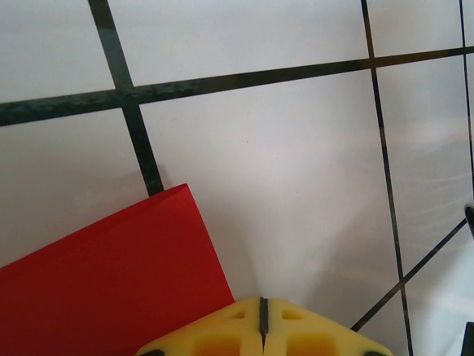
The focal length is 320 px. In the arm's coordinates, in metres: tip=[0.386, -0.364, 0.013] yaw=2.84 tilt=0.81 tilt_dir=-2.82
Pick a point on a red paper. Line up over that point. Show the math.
Red paper: pixel (138, 274)
Spot straight below the gripper: (255, 311)
Error right in the picture ≈ -0.036 m
Error up in the picture ≈ 0.018 m
Picture right, in the arm's axes = (cos(yaw), sin(yaw)) = (cos(2.84), sin(2.84)) = (-0.955, 0.297)
Picture up, in the arm's axes = (-sin(yaw), cos(yaw)) = (-0.297, -0.955)
Move = error right · picture right + error up · picture up = -0.036 · (-0.955, 0.297) + 0.018 · (-0.297, -0.955) = (0.029, -0.028) m
Goal = tip + move = (0.386, -0.364) + (0.029, -0.028) = (0.415, -0.392) m
Distance to move = √(0.029² + (-0.028)²) = 0.040 m
Lined up to begin with (within 0.02 m)? 0.040 ≥ 0.02, so no
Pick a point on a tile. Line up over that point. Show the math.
Tile: pixel (69, 171)
Spot straight below the gripper: (255, 311)
Error right in the picture ≈ -0.048 m
Error up in the picture ≈ 0.041 m
Picture right, in the arm's axes = (cos(yaw), sin(yaw)) = (cos(2.84), sin(2.84)) = (-0.955, 0.297)
Picture up, in the arm's axes = (-sin(yaw), cos(yaw)) = (-0.297, -0.955)
Move = error right · picture right + error up · picture up = -0.048 · (-0.955, 0.297) + 0.041 · (-0.297, -0.955) = (0.034, -0.053) m
Goal = tip + move = (0.386, -0.364) + (0.034, -0.053) = (0.420, -0.417) m
Distance to move = √(0.034² + (-0.053)²) = 0.063 m
Lined up to begin with (within 0.02 m)? 0.063 ≥ 0.02, so no
